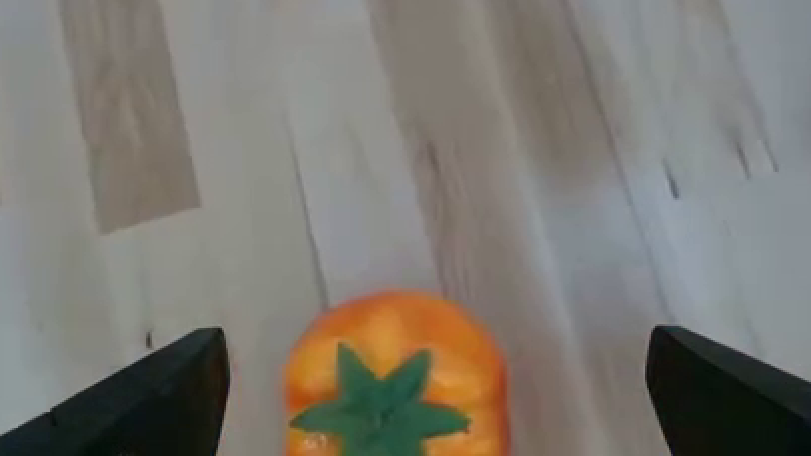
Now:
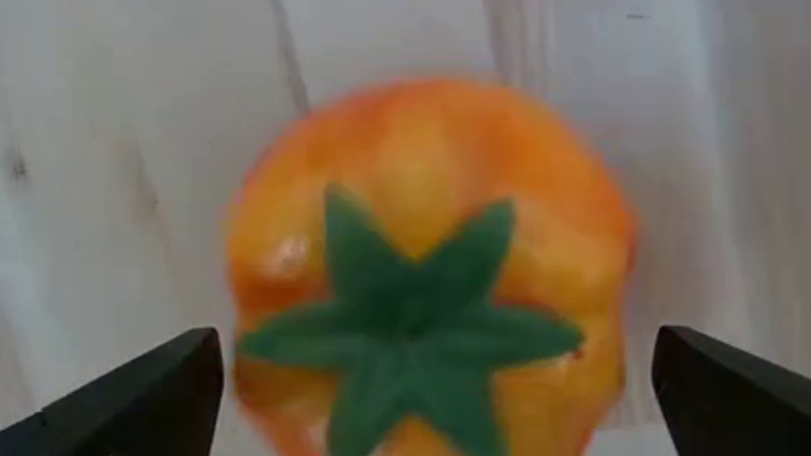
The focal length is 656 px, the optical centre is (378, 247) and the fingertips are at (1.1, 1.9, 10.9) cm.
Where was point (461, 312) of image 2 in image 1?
[405, 405]
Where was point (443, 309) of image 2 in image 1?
[396, 404]
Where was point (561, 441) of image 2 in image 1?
out of view
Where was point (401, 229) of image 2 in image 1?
[375, 363]
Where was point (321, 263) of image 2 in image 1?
[334, 381]
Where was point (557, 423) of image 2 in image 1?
out of view
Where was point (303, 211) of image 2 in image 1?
[326, 356]
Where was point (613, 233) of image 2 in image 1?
[487, 367]
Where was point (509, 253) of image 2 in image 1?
[429, 375]
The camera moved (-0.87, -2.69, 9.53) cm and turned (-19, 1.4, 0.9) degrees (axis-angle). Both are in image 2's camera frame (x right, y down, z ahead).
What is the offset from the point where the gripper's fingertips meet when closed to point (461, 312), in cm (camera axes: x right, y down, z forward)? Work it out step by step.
Same point in image 1: (405, 405)
Lens distortion: small
Without the rotation = (405, 405) rotated by (19, -1.4, -0.9) degrees = (389, 184)
Disparity in y = 184 - 312 = -128 px
Pixels from centre = 184 - 247 = -63 px
Depth = (focal length * move down - pixels from centre * move ahead) / disparity = (656 * (-2.69) - (-63) * 9.53) / (-128) = (-1764.64 - (-600.39)) / (-128) = -1164.25 / (-128) = 9.1 cm
Right of the camera = (x - centre x) * depth / focal length = (461 - 378) * 9.1 / 656 = 1.2 cm
Down from the camera = (y - centre y) * depth / focal length = (312 - 247) * 9.1 / 656 = 0.9 cm
Offset = (right, down, depth) - fingertips = (1.2, 0.9, 9.1) - (1.1, 1.9, 10.9) = (0.1, -1.0, -1.8) cm
Between the fingers? maybe
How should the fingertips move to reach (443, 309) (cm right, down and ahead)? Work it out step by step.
Same point in image 1: (396, 404)
Lens distortion: small
Without the rotation = (396, 404) rotated by (19, -1.4, -0.9) degrees = (380, 183)
Disparity in y = 183 - 309 = -126 px
Pixels from centre = 183 - 247 = -64 px
Depth = (focal length * move down - pixels from centre * move ahead) / disparity = (656 * (-2.69) - (-64) * 9.53) / (-126) = (-1764.64 - (-609.92)) / (-126) = -1154.72 / (-126) = 9.2 cm
Right of the camera = (x - centre x) * depth / focal length = (443 - 378) * 9.2 / 656 = 0.9 cm
Down from the camera = (y - centre y) * depth / focal length = (309 - 247) * 9.2 / 656 = 0.9 cm
Offset = (right, down, depth) - fingertips = (0.9, 0.9, 9.2) - (1.1, 1.9, 10.9) = (-0.2, -1.0, -1.7) cm
Between the fingers? maybe
